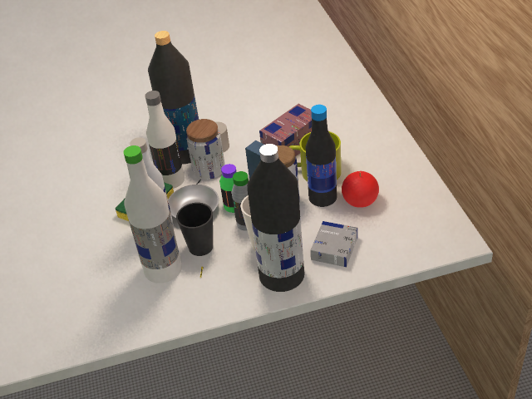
| the point at x=352, y=199 camera range | 1.56 m |
| farther from lens, the jar at x=205, y=149 or the point at x=94, y=26 | the point at x=94, y=26 |
| the point at x=298, y=151 distance to camera | 1.73 m |
| depth at the point at x=17, y=112 | 1.95 m |
